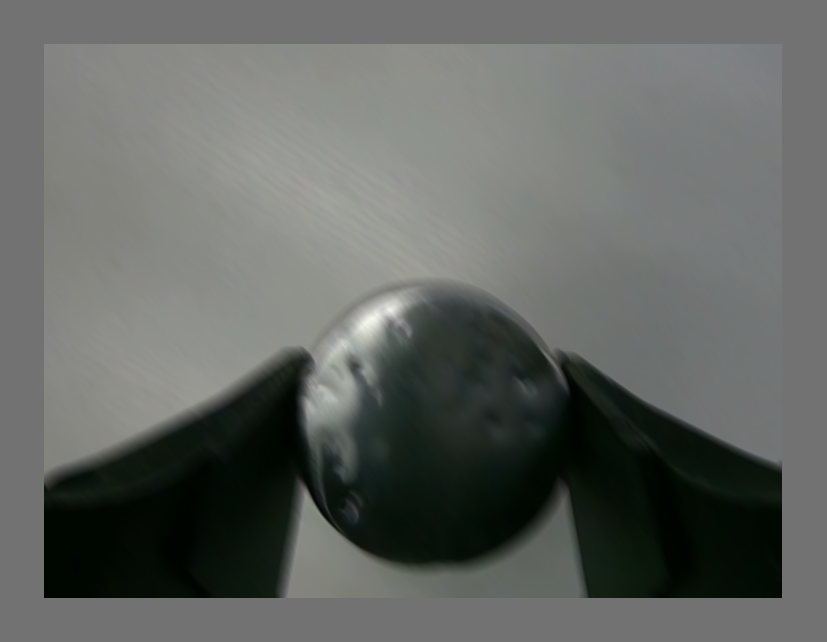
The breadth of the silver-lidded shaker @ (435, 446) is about 5.2 cm.
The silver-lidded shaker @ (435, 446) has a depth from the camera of 11.5 cm.
